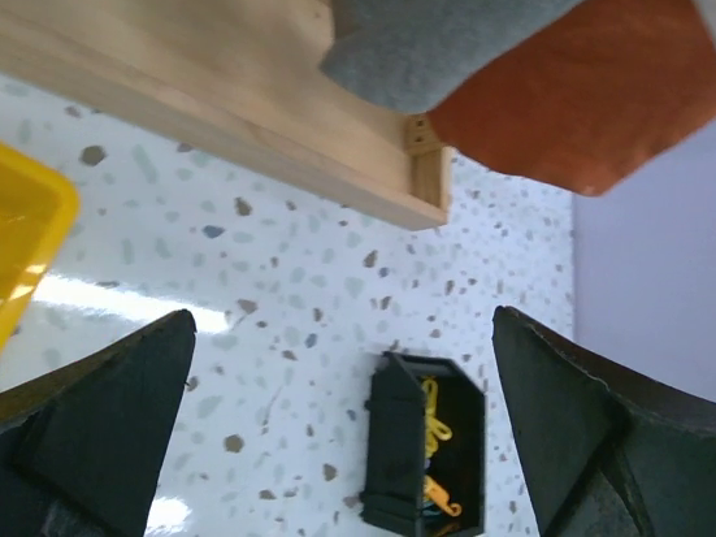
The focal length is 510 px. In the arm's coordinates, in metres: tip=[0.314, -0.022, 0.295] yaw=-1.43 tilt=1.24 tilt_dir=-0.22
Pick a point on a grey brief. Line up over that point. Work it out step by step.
Grey brief: at (507, 4)
Spot straight below the gripper: (50, 336)
Offset right in the image ≈ 0.125 m
Offset up in the image ≈ 0.176 m
Image right, in the arm's axes = (cos(yaw), sin(yaw)) = (cos(-1.43), sin(-1.43)) = (0.140, -0.990)
Image up, in the arm's axes = (-sin(yaw), cos(yaw)) = (0.990, 0.140)
Move = offset right × image right + offset up × image up = 0.125 × (0.140, -0.990) + 0.176 × (0.990, 0.140) = (0.192, -0.099) m
Target = tip + move = (0.314, -0.022) + (0.192, -0.099) = (0.506, -0.121) m
Distance to move = √(0.192² + (-0.099)²) = 0.216 m
Lined up already (within 0.02 m)? 0.216 ≥ 0.02, so no
